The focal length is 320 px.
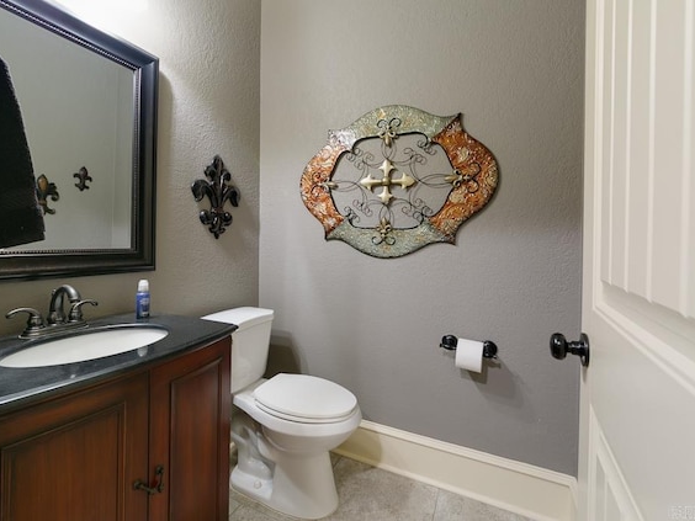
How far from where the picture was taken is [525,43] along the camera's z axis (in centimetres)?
135

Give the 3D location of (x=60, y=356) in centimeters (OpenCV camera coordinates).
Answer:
(-90, 30, 101)

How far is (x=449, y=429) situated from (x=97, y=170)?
6.18ft

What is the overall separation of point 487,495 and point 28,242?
202cm

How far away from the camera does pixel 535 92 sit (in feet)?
4.39

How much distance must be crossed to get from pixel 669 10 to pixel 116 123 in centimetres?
162

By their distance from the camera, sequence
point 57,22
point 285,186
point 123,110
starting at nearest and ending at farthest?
point 57,22 → point 123,110 → point 285,186

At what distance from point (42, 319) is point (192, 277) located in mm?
618

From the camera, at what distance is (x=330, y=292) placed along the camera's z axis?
70.7 inches

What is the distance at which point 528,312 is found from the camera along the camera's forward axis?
138cm

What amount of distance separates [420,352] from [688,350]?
134cm

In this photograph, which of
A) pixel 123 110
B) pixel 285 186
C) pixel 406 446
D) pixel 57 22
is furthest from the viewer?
pixel 285 186

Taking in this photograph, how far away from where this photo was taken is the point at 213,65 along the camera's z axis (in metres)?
1.68

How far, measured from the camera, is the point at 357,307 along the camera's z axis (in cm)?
173

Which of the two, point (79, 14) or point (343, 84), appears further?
point (343, 84)

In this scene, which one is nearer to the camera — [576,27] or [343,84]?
[576,27]

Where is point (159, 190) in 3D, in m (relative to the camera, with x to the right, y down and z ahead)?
(-0.85, -0.32, 1.44)

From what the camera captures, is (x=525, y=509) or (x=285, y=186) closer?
(x=525, y=509)

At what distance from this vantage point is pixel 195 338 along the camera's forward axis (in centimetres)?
99

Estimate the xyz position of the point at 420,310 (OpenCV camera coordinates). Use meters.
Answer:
(0.37, 0.25, 1.59)

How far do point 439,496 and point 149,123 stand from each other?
2113 mm

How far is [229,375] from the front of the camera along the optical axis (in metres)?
1.14

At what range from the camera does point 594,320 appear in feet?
1.99
